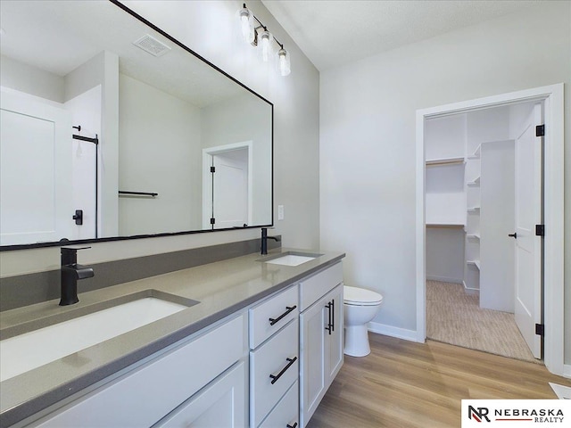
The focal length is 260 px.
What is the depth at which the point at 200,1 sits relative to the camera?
4.59ft

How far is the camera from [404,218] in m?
2.36

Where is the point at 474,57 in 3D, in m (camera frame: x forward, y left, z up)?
(2.10, -1.51, 1.26)

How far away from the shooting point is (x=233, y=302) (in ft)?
2.66

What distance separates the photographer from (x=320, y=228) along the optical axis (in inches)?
109

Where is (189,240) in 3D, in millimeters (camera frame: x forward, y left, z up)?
(1355, 497, -136)

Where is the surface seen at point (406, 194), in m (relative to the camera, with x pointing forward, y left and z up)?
(2.35, -1.09, 0.17)

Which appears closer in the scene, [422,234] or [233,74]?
[233,74]

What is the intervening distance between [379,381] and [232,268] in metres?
1.32

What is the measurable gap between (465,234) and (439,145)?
4.53 ft

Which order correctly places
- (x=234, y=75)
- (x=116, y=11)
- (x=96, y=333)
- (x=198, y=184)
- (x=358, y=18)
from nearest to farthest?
1. (x=96, y=333)
2. (x=116, y=11)
3. (x=198, y=184)
4. (x=234, y=75)
5. (x=358, y=18)

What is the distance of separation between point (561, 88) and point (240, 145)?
2253mm

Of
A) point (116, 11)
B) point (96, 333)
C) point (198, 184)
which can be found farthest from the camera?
point (198, 184)

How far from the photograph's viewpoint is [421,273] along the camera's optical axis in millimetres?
2268

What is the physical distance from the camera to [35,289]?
2.59ft

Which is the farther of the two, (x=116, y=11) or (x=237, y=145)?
(x=237, y=145)

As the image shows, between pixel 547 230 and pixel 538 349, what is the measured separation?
89cm

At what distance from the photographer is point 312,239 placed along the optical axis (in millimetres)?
2623

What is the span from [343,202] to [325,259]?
123cm

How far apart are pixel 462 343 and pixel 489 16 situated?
2638 millimetres

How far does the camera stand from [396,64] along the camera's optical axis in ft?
7.88

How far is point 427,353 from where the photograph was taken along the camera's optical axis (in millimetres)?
2104
